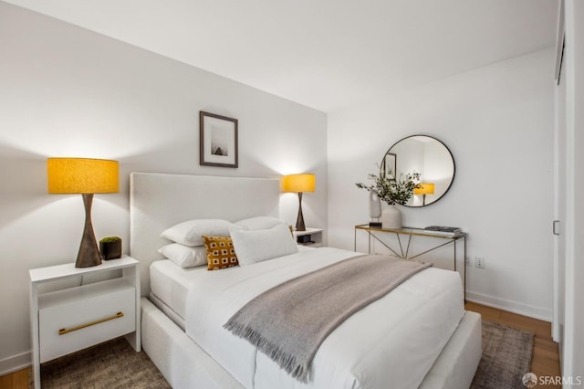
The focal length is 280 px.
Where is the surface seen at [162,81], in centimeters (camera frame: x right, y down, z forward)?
(-121, -105, 260)

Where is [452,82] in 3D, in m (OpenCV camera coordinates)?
(1.78, -1.24, 3.09)

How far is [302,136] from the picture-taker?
3.98 m

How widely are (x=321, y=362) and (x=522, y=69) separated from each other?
10.5 ft

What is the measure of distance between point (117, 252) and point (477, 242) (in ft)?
11.1

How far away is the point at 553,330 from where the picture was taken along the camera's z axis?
87.8 inches

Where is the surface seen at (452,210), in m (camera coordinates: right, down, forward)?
(1.78, 0.18, 3.10)

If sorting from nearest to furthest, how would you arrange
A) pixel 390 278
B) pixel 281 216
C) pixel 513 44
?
pixel 390 278, pixel 513 44, pixel 281 216

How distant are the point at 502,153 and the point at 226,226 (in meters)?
2.78

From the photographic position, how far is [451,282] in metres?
1.78

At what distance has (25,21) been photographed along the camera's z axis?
194 cm

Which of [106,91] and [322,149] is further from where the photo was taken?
[322,149]

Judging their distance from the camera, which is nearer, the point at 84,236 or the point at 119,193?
the point at 84,236

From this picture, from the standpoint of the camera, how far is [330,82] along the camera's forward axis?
3232mm

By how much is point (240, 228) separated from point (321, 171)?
2.05 metres

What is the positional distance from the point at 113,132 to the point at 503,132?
361cm

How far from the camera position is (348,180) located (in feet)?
13.4

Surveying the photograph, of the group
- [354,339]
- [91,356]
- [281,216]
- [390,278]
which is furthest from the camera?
[281,216]

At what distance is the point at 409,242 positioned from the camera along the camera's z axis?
345 centimetres

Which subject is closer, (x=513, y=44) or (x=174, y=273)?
(x=174, y=273)

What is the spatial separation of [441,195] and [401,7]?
2.01 m

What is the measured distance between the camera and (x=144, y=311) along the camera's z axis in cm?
206

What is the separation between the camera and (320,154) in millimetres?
4270
